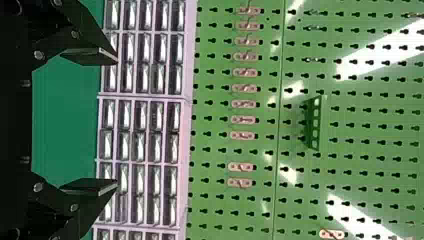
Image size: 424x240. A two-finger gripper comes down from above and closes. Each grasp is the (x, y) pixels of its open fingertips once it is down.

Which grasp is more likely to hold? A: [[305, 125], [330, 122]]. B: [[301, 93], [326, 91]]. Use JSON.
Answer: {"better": "A", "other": "slips"}

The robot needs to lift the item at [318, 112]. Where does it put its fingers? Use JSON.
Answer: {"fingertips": [[305, 123], [331, 125]]}

